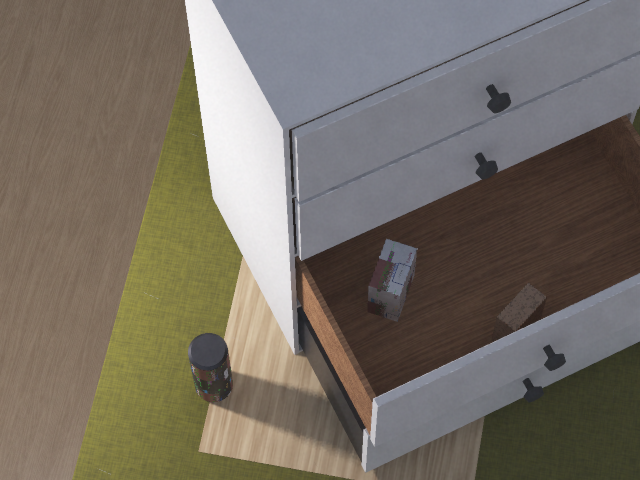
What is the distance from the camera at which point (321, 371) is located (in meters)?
2.313

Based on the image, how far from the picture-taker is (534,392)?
7.429 ft

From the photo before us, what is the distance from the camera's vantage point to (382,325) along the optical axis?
222.4 centimetres

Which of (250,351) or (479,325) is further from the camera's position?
(250,351)

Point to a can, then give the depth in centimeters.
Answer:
[210,367], 224.5 centimeters

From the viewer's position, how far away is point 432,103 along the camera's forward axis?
187.8 centimetres

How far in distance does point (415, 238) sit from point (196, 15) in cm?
47.3

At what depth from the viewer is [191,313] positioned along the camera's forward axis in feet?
7.942

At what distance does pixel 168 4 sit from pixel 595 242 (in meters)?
1.575

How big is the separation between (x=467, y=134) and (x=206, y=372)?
1.671 ft

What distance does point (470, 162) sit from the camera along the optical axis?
6.783 ft

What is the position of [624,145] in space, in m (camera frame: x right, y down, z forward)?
(0.399, -0.124, 2.240)

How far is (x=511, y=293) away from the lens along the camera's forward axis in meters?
2.242

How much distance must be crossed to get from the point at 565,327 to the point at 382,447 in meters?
0.311

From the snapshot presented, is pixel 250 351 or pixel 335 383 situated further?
pixel 250 351

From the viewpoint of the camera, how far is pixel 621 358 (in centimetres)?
238.9

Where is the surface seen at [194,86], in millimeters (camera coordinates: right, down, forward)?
(-189, -231, 2575)
